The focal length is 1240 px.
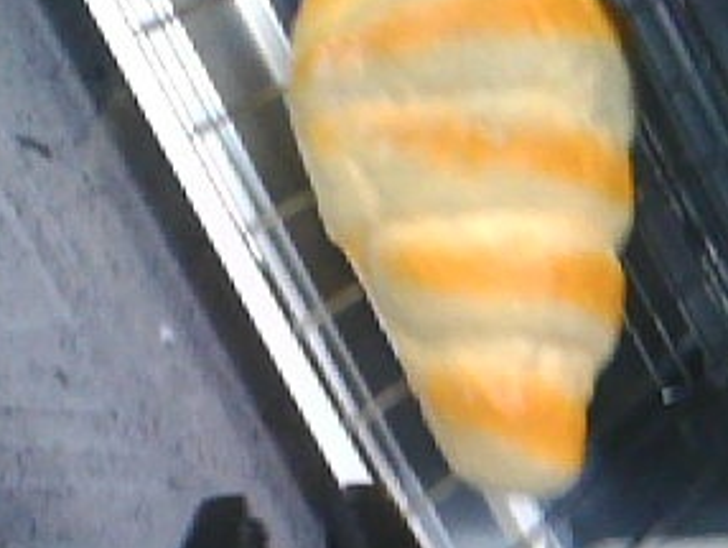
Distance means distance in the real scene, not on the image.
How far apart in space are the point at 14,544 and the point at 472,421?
11.0 centimetres

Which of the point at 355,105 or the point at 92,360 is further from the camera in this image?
the point at 92,360

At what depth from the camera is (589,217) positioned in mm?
248

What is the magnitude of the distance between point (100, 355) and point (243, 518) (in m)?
0.20

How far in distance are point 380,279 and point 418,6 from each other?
0.05 metres

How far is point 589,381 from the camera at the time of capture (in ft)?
0.86

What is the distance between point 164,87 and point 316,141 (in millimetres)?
59

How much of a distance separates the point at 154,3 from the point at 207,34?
0.01m

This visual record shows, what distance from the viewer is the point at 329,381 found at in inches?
11.90

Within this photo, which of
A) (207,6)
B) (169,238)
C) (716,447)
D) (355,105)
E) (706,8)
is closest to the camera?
(355,105)

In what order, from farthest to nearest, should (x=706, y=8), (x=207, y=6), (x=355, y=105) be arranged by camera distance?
(x=706, y=8) > (x=207, y=6) > (x=355, y=105)

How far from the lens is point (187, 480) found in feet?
1.03

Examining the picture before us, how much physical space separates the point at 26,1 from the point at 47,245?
64 millimetres

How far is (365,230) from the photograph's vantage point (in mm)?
248

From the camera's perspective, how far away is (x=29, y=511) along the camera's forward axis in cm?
28.6

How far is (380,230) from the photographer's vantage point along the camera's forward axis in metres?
0.24

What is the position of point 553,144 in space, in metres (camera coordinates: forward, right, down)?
(0.241, 0.036, -0.025)

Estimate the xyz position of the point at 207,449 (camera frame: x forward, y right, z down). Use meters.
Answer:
(0.320, -0.040, 0.045)

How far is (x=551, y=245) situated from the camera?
9.58 inches

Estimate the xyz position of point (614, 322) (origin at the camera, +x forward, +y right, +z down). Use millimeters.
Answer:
(261, 52, 10)

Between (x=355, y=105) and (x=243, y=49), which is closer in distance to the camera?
(x=355, y=105)

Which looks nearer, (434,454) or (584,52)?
(584,52)

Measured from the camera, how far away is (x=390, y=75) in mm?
234
